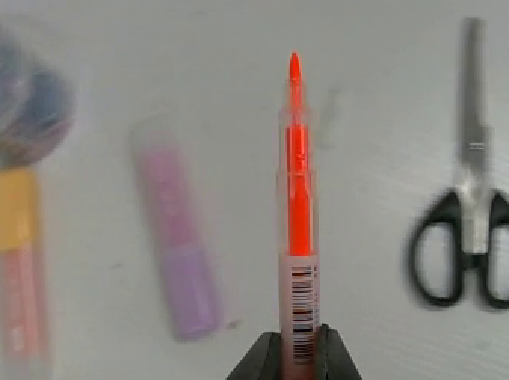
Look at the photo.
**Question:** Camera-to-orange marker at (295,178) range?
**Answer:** 14.4 centimetres

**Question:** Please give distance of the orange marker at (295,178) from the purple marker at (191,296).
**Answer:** 17.2 centimetres

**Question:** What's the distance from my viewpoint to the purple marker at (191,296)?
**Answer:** 30.1 centimetres

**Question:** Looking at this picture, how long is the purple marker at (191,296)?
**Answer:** 12.2 centimetres

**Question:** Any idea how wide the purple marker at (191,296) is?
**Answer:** 2.2 centimetres

